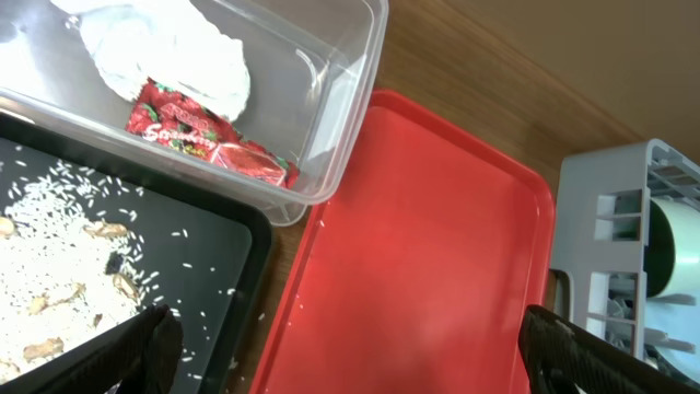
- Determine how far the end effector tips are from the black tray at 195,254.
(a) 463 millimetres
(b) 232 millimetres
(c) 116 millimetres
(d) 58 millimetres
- b
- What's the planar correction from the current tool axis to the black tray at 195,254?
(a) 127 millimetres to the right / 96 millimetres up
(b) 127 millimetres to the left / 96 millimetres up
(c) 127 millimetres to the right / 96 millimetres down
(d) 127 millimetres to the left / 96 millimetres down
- d
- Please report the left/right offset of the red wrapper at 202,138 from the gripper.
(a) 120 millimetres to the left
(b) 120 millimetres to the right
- a
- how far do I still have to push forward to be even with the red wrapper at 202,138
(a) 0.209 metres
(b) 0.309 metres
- a
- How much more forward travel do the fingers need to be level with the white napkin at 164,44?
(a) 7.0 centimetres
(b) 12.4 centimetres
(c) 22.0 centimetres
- c
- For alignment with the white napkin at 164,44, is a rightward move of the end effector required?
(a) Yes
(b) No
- b
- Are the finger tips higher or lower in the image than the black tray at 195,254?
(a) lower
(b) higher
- a
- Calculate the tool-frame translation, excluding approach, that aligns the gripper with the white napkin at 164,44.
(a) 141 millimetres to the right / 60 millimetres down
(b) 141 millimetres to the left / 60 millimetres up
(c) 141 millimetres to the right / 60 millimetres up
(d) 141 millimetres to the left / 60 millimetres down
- b
